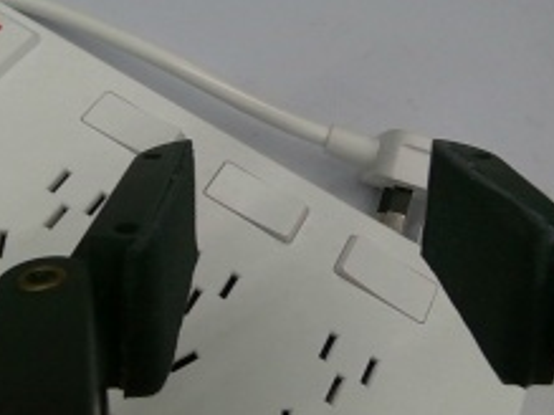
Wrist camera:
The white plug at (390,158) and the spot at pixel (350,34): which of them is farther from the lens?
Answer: spot at pixel (350,34)
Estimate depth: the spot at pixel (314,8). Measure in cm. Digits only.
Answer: 23.3
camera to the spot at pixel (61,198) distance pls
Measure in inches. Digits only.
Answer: 6.1
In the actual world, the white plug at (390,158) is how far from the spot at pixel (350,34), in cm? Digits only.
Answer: 8.3
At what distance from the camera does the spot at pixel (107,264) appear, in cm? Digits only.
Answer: 7.4
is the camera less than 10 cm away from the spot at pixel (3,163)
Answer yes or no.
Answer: no
